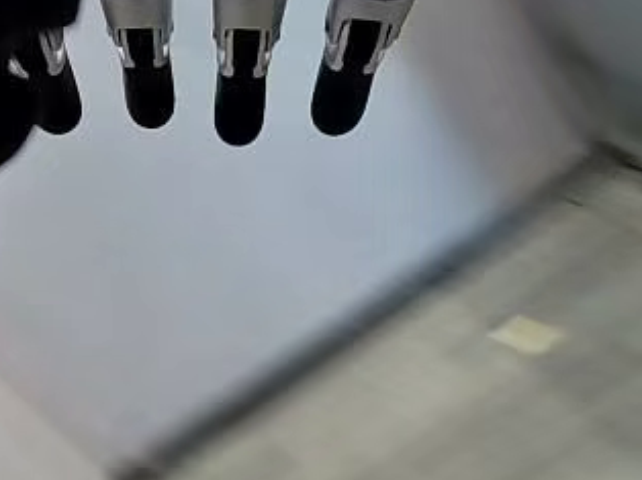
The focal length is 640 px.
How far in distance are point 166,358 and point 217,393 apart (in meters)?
0.140

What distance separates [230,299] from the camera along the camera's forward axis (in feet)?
4.172

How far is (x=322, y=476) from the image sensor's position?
0.991 m

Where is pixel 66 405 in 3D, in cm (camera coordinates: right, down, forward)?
(-52.0, 34.2, 123.8)

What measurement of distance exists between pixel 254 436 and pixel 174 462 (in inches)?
7.55

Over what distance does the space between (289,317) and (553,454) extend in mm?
605

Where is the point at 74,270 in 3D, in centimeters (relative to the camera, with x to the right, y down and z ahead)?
(-46.6, 5.7, 115.8)

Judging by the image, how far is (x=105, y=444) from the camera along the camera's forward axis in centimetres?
129.3

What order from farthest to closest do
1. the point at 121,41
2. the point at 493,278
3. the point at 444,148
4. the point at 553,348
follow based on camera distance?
the point at 444,148, the point at 493,278, the point at 553,348, the point at 121,41

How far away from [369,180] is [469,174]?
0.198 meters

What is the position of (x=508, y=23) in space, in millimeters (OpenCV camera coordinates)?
(320, -382, 1256)

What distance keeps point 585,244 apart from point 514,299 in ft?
0.436

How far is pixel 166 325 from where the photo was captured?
125.0 cm

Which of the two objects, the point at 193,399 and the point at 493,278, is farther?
the point at 193,399

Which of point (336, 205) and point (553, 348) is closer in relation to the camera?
point (553, 348)

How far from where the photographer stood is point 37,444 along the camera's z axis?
46.05 inches

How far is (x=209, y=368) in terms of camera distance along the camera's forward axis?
4.288 ft

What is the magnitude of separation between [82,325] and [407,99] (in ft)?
2.464

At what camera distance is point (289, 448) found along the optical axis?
1.075 m

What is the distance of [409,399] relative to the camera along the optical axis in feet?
3.342

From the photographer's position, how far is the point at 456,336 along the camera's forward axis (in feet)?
3.524

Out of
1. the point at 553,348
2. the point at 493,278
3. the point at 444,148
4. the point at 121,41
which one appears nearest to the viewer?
the point at 121,41
